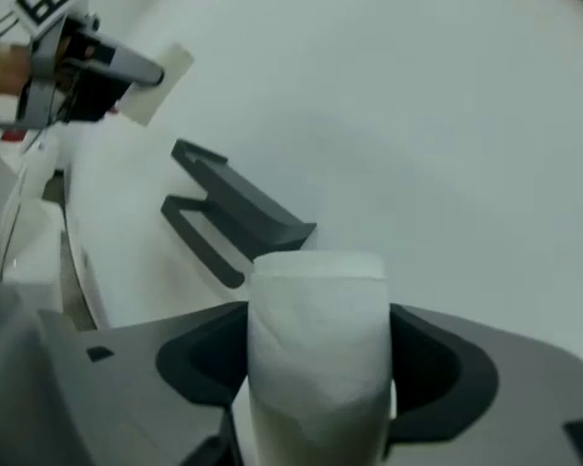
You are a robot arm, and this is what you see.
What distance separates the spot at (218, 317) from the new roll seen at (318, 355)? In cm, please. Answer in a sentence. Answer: The distance separating the spot at (218, 317) and the new roll seen at (318, 355) is roughly 4.1 cm.
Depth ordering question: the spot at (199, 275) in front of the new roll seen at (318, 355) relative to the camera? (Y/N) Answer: N
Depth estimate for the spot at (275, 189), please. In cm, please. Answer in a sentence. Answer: The estimated depth of the spot at (275, 189) from the camera is 25.9 cm.
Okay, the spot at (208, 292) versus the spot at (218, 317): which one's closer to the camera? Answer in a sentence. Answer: Weighing the spot at (208, 292) against the spot at (218, 317) for camera distance, the nearer is the spot at (218, 317).
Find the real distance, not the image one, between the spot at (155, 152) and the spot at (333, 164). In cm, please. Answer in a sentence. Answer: The distance from the spot at (155, 152) to the spot at (333, 164) is 41.2 cm.
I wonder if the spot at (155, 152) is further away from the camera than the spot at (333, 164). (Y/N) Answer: Y
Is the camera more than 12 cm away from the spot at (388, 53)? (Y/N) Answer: Y
